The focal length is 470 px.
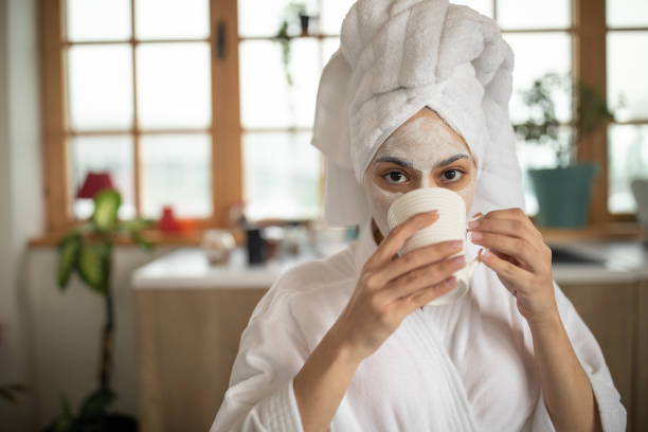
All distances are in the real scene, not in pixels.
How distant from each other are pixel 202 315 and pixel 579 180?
67.5 inches

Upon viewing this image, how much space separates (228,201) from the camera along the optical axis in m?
2.49

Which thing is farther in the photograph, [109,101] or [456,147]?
[109,101]

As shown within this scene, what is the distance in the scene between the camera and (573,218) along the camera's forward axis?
7.07 feet

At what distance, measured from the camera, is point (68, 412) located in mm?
2041

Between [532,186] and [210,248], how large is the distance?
1.49 metres

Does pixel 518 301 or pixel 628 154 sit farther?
pixel 628 154

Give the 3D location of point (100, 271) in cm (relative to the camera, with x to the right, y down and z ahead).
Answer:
(-100, 25, 210)

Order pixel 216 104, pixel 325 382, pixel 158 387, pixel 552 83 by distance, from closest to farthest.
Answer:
pixel 325 382
pixel 158 387
pixel 552 83
pixel 216 104

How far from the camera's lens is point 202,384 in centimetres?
175

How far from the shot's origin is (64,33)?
8.03 ft

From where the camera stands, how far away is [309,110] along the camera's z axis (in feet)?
7.96

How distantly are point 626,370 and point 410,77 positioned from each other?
1525mm

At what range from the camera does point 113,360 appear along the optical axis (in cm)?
240

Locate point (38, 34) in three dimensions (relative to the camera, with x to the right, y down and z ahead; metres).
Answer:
(-1.46, -0.93, 2.41)

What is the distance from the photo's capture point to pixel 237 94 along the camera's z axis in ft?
7.93

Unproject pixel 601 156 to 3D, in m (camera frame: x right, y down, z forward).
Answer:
(1.39, -0.30, 2.35)

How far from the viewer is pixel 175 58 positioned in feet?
8.02

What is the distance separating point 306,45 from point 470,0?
33.1 inches

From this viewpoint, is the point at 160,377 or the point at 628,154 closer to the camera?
the point at 160,377

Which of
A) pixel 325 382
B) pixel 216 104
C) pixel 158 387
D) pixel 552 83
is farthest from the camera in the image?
pixel 216 104

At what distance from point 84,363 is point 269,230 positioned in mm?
1280

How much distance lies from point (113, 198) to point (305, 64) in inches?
44.7
